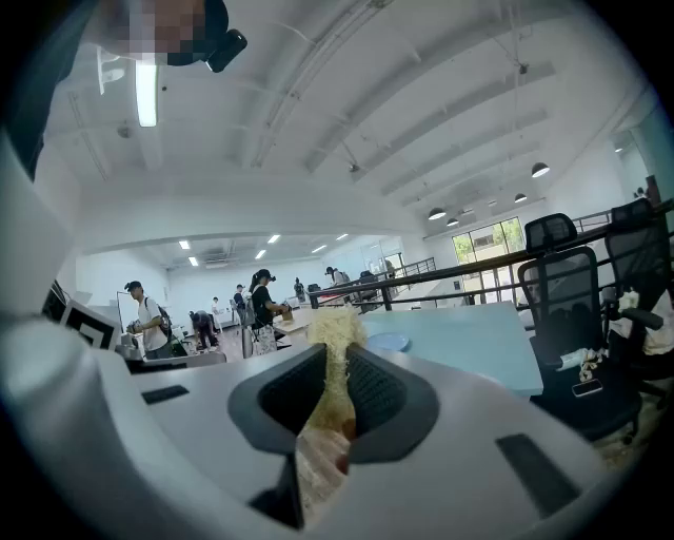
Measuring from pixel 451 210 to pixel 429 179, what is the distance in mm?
2203

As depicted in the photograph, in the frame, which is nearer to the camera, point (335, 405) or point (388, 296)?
point (335, 405)

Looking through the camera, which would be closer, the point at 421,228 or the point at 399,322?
the point at 399,322

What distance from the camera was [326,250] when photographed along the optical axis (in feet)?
19.90

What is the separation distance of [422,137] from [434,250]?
4.81 metres

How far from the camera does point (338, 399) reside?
0.306 feet

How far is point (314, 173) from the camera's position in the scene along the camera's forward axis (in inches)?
131.15

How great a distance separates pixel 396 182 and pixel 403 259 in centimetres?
267.0

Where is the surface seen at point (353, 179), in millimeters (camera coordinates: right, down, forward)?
(455, -2325, 4078)

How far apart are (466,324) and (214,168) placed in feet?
11.54

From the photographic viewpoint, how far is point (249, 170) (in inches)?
92.54

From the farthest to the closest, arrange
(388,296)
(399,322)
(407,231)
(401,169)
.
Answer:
1. (407,231)
2. (401,169)
3. (388,296)
4. (399,322)

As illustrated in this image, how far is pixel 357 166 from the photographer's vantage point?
243.5 cm

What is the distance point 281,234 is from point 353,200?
2401 mm

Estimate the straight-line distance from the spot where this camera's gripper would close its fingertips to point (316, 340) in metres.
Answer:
0.008

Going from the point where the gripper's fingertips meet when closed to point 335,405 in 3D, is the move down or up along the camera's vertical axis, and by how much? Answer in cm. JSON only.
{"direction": "down", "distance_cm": 5.0}

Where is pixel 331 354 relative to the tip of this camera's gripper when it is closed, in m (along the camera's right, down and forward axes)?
(0.003, 0.010, -0.005)

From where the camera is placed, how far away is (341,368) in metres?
0.10

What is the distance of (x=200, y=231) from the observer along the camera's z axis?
5.711 feet

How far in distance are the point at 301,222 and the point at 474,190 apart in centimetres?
646.1

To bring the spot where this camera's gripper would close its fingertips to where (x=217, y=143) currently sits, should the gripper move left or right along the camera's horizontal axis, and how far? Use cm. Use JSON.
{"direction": "left", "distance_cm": 185.1}

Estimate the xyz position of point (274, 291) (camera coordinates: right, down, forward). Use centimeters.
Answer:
(-228.5, 102.1, 550.7)

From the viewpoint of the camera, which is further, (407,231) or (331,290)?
(407,231)

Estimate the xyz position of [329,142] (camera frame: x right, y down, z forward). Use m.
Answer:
(-0.149, -2.310, 2.597)

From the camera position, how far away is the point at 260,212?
7.869 feet

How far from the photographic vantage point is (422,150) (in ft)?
10.47

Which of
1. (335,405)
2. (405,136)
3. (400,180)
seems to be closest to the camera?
(335,405)
